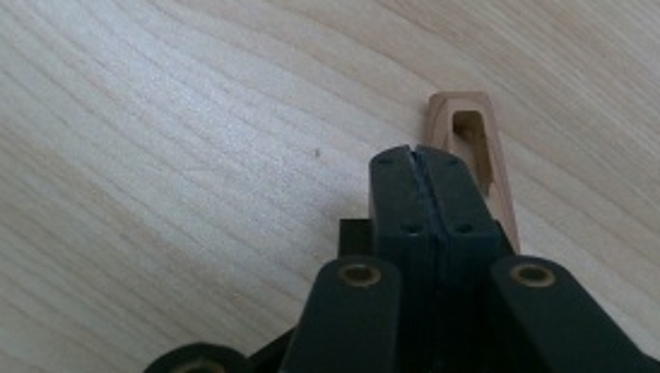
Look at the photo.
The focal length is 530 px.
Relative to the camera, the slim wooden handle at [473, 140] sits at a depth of fourteen centimetres.
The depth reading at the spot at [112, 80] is thirteen centimetres.
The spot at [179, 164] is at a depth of thirteen centimetres.
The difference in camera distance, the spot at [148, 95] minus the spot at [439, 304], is five centimetres.
